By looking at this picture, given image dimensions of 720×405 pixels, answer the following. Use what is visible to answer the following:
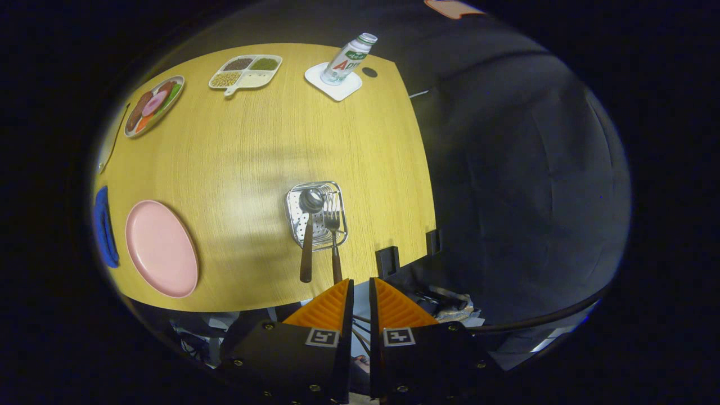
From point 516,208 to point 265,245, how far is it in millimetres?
832

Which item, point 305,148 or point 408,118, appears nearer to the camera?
point 305,148

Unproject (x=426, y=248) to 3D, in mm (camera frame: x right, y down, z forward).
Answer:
(187, 137, 531)

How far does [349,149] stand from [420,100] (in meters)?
0.61

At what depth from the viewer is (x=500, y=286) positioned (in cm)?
70.3

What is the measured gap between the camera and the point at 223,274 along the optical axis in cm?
24.7

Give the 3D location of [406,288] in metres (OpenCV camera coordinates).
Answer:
(0.377, 0.810, 1.481)

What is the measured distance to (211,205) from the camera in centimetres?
24.4

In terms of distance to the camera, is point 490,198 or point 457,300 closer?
point 490,198

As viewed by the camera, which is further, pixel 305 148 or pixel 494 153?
pixel 494 153

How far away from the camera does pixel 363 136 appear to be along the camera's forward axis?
0.42 metres

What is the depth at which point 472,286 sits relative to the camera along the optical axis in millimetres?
873

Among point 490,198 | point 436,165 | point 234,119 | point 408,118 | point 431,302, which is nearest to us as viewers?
point 234,119

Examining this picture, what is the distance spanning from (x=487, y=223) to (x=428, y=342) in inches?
32.53

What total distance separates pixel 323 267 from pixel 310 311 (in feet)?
0.92

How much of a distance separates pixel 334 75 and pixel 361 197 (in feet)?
1.17

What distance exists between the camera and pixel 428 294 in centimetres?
122.4

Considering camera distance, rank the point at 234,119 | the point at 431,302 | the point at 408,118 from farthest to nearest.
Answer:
the point at 431,302
the point at 408,118
the point at 234,119

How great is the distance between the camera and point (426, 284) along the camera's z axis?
50.15 inches

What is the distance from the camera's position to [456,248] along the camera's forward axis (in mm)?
900

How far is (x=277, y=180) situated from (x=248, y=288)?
0.804 ft

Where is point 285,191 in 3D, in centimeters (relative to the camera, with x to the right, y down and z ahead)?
(-14.9, -3.9, 32.2)

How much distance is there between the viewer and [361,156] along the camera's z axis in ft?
1.36
